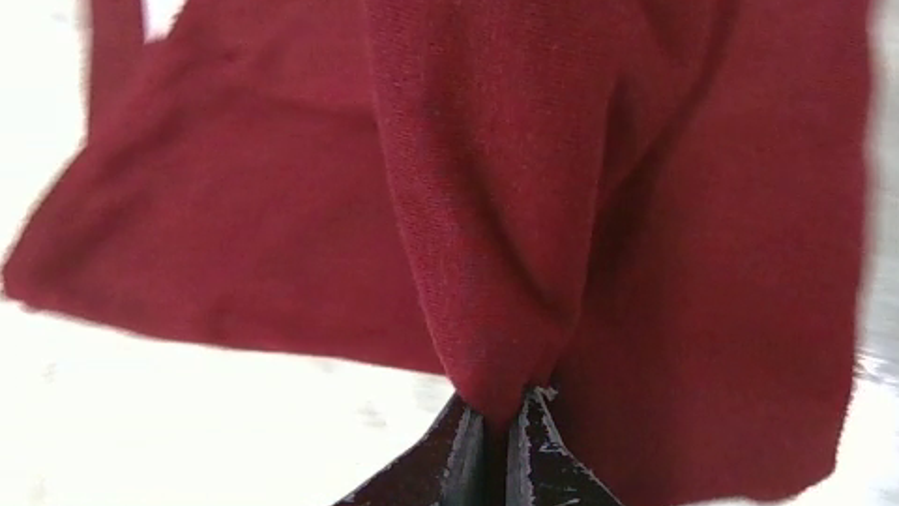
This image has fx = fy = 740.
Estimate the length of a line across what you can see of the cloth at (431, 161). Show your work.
True span ≈ 23.9 cm
Edge pixels: (90, 133), (865, 197)
Span in pixels = √((865 - 90)² + (197 - 133)²) = 778 px
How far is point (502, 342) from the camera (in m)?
0.14
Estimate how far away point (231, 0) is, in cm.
22.8
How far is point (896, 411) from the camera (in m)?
0.20
